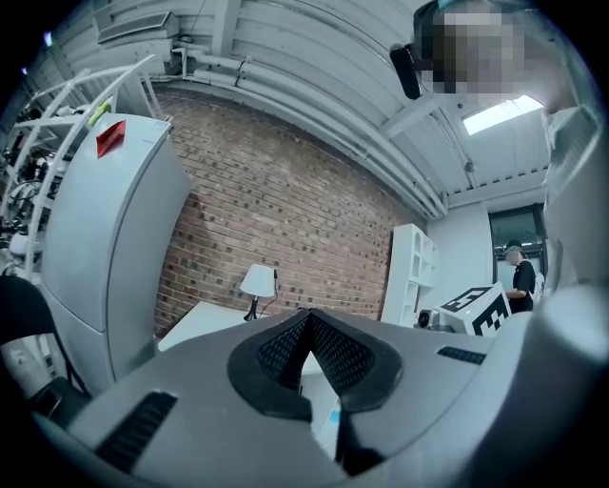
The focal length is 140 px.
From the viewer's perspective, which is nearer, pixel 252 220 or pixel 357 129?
pixel 252 220

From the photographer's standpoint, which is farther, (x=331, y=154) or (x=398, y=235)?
(x=398, y=235)

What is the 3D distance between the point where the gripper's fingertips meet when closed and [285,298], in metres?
1.057

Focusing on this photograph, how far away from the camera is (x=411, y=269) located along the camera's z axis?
1.322m

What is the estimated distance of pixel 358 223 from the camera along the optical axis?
4.812ft

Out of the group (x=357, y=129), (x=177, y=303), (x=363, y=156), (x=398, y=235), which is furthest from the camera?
(x=398, y=235)

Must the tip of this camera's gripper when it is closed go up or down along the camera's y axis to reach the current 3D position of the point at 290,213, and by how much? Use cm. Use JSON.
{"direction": "up", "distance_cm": 28.5}

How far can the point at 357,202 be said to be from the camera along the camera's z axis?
4.902ft

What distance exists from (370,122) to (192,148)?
1.834 metres

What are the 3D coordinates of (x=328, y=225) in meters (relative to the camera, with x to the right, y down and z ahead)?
(0.213, -0.145, 1.306)

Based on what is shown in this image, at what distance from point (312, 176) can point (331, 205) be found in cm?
32.6

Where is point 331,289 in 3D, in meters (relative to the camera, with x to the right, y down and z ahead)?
(0.236, 0.435, 1.255)

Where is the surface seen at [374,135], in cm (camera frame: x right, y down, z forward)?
(67.4, -103.2, 114.5)

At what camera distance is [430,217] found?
6.901 feet

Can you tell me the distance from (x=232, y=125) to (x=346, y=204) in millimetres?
1336

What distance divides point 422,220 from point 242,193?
2.873 meters

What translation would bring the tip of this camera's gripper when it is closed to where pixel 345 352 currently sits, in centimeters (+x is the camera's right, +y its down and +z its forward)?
(1.4, 0.6, -4.5)

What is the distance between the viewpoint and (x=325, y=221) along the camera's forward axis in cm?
129.6

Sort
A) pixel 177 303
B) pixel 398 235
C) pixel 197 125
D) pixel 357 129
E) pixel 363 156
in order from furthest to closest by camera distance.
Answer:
pixel 398 235
pixel 363 156
pixel 357 129
pixel 197 125
pixel 177 303

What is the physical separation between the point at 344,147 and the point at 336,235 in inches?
41.69

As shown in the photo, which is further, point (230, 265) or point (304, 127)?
point (304, 127)

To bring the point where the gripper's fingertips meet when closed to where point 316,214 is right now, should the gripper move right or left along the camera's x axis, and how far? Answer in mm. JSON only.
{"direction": "right", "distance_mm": 88}

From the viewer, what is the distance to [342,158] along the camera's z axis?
1484mm

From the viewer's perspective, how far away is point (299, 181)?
4.020 ft

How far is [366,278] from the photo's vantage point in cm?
144.7

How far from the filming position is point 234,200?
987 mm

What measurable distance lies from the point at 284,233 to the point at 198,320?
2.662 feet
